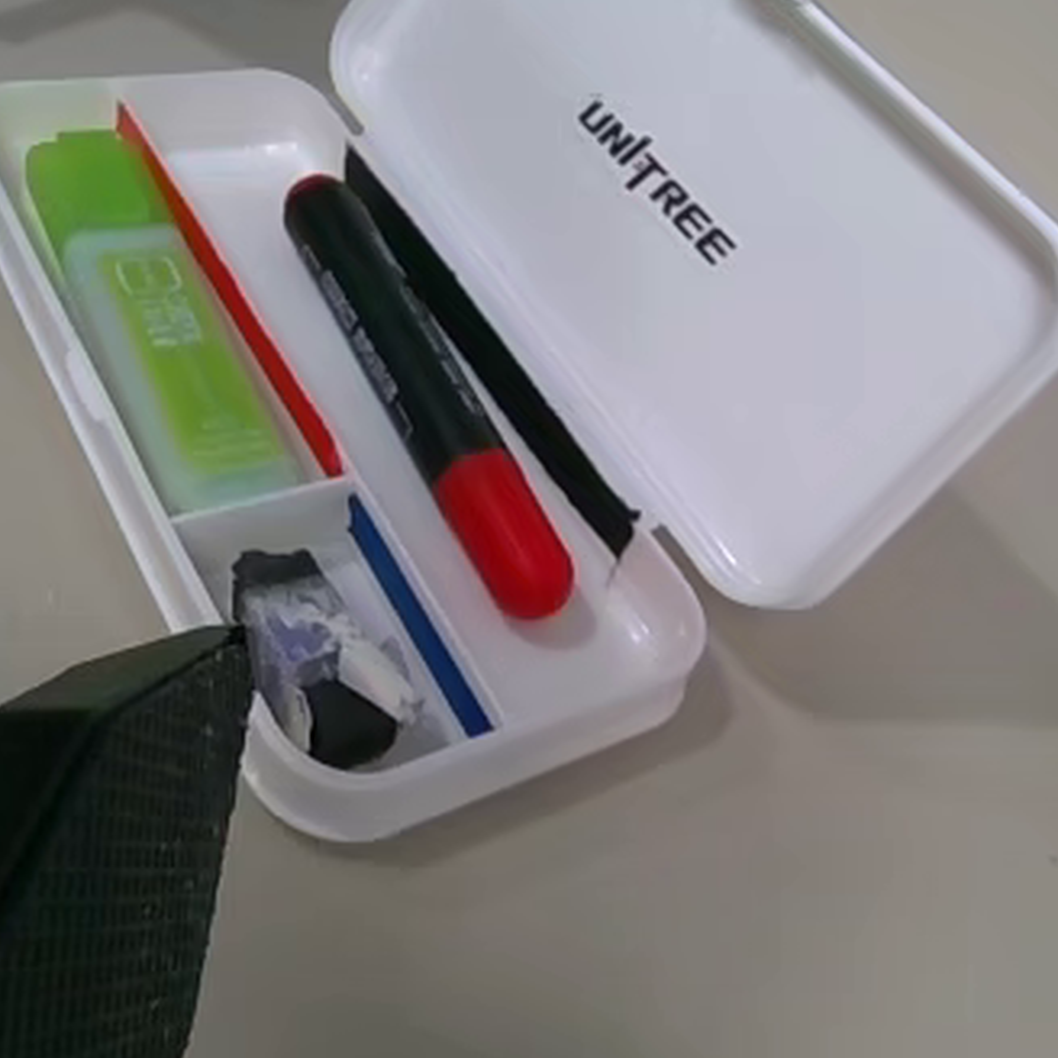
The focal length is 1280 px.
A puck slides from the light-green marker seen at (162,327) horizontally toward the left border of the image. Will it go over the image's central vertical line? Format: JSON
Answer:
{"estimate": "no"}
An arrow drawn on the photo from the light-green marker seen at (162,327) to the red marker seen at (420,401) points which way horizontally, left or right? Format: JSON
Answer:
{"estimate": "right"}
